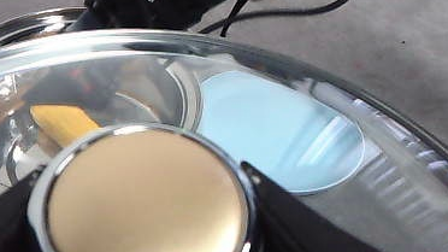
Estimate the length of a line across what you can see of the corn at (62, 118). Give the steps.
True size ≈ 1.5 cm
Edge pixels: (46, 136), (75, 106)
Apparent size = √((75 - 46)² + (136 - 106)²) = 42 px
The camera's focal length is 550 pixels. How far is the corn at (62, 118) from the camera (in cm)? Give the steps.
Depth = focal length · true size / apparent size = 550 · 1.5 / 42 = 19.6 cm
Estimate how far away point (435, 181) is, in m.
0.169
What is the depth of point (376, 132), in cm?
18.2
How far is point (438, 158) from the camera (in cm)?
17.2
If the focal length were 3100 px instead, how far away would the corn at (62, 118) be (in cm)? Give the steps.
Depth = focal length · true size / apparent size = 3100 · 1.5 / 42 = 110.7 cm
